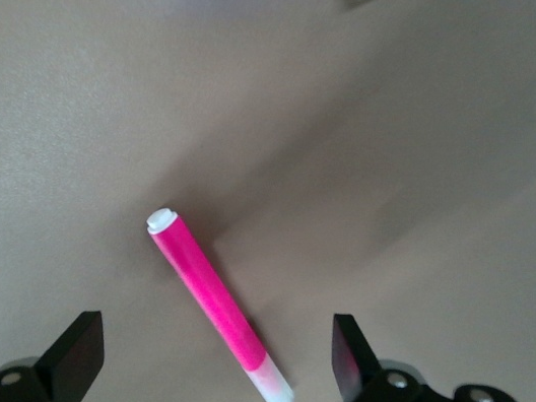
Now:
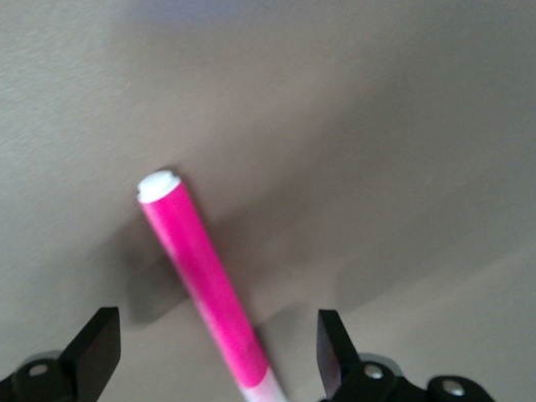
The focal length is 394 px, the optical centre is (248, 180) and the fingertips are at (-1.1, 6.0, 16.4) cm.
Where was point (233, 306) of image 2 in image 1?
[228, 303]
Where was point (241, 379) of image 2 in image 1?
[243, 364]
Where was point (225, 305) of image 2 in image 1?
[222, 303]
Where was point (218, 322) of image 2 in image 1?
[218, 318]
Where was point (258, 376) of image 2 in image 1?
[258, 360]
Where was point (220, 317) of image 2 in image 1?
[218, 312]
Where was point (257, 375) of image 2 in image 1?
[257, 359]
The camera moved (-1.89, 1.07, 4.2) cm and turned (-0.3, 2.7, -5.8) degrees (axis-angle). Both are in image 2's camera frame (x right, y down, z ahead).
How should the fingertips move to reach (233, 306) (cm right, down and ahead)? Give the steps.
In image 1: (228, 303)
Lens distortion: small
With the camera's turn undone = (228, 303) rotated by (0.3, -2.7, 5.8) degrees = (197, 298)
Disparity in x = 197 - 233 = -36 px
Pixels from centre = 197 - 248 = -51 px
Depth = (focal length * move right - pixels from centre * move ahead) / disparity = (394 * (-1.89) - (-51) * 4.2) / (-36) = (-744.66 - (-214.2)) / (-36) = -530.46 / (-36) = 14.7 cm
Right of the camera = (x - centre x) * depth / focal length = (233 - 248) * 14.7 / 394 = -0.6 cm
Down from the camera = (y - centre y) * depth / focal length = (306 - 180) * 14.7 / 394 = 4.7 cm
From the fingertips = (right, down, depth) - fingertips = (-0.6, 4.7, 14.7) - (-1.1, 6.0, 16.4) = (0.5, -1.3, -1.7) cm
Between the fingers? maybe
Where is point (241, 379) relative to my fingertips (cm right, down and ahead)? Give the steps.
In image 1: (243, 364)
Lens distortion: small
With the camera's turn undone = (243, 364) rotated by (0.3, -2.7, 5.8) degrees = (206, 360)
Disparity in x = 206 - 241 = -35 px
Pixels from centre = 206 - 248 = -42 px
Depth = (focal length * move right - pixels from centre * move ahead) / disparity = (394 * (-1.89) - (-42) * 4.2) / (-35) = (-744.66 - (-176.4)) / (-35) = -568.26 / (-35) = 16.2 cm
Right of the camera = (x - centre x) * depth / focal length = (241 - 248) * 16.2 / 394 = -0.3 cm
Down from the camera = (y - centre y) * depth / focal length = (379 - 180) * 16.2 / 394 = 8.2 cm
From the fingertips = (right, down, depth) - fingertips = (-0.3, 8.2, 16.2) - (-1.1, 6.0, 16.4) = (0.8, 2.2, -0.2) cm
Between the fingers? no
